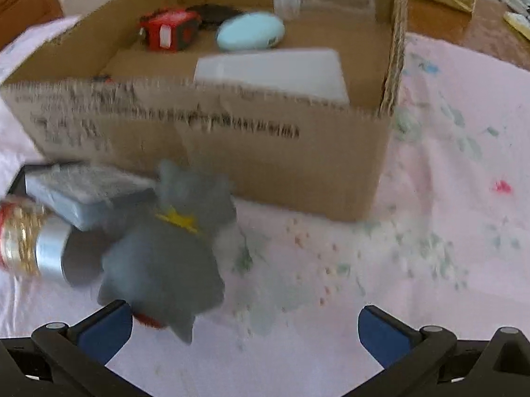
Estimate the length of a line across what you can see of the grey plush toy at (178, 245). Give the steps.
Actual span: about 7.1 cm
Edges: (142, 322), (212, 175)
Span in the image = sqrt((212 - 142)^2 + (322 - 175)^2) = 163 px
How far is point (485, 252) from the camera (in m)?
0.164
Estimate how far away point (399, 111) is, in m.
0.227
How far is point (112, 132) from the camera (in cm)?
18.4
